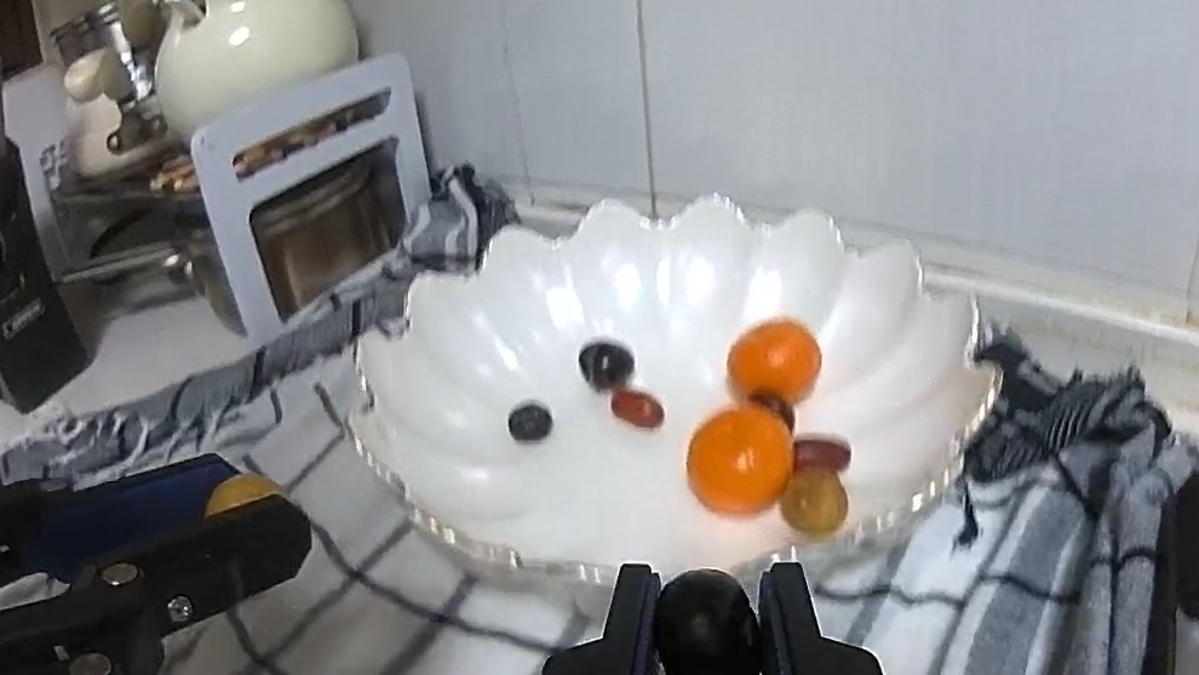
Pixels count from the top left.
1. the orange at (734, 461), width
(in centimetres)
4.3
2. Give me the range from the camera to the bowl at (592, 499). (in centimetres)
32.8
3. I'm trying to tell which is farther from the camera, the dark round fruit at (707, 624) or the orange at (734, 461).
orange
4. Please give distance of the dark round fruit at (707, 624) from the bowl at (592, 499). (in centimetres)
22.4
